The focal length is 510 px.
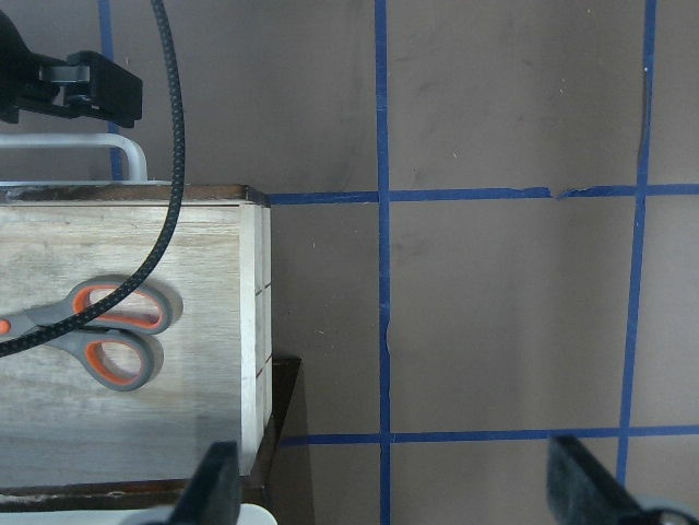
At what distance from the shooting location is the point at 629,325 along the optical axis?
0.489 m

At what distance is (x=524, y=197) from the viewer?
1.538 feet

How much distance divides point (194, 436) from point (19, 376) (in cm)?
13.4

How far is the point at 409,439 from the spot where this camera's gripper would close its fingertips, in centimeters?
37.0

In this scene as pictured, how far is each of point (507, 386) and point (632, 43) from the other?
0.334m

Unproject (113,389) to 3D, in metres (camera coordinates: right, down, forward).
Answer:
(-0.168, 0.088, 0.357)

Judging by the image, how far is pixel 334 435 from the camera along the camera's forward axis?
1.663 feet

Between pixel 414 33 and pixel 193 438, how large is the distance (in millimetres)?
378

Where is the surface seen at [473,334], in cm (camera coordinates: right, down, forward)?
(11.8, 6.7, 49.0)

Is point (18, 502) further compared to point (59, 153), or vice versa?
point (59, 153)

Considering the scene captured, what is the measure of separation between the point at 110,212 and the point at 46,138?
0.060 meters

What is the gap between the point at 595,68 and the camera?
450 mm

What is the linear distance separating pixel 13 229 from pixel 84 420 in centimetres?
14.6

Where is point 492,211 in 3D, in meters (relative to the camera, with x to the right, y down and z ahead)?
(0.131, -0.049, 0.471)

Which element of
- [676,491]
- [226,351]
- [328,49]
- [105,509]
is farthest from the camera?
[676,491]

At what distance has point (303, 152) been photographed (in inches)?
18.22

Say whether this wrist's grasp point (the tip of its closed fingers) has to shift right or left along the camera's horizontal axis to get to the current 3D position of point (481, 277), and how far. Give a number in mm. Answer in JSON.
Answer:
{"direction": "right", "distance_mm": 111}

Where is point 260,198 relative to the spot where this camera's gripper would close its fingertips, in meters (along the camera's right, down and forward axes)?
(-0.071, -0.100, 0.168)

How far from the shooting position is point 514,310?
48.6 cm

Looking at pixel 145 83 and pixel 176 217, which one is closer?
pixel 176 217

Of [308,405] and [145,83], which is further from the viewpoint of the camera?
[308,405]

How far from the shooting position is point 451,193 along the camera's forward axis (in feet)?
1.537

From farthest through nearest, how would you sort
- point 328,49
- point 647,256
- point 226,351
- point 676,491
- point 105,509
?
point 676,491, point 647,256, point 328,49, point 226,351, point 105,509

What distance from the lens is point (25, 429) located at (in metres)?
0.368

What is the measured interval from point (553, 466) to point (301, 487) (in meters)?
0.425

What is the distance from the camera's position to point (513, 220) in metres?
0.472

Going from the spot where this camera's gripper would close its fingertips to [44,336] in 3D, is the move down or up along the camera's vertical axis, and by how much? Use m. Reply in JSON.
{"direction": "up", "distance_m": 0.021}
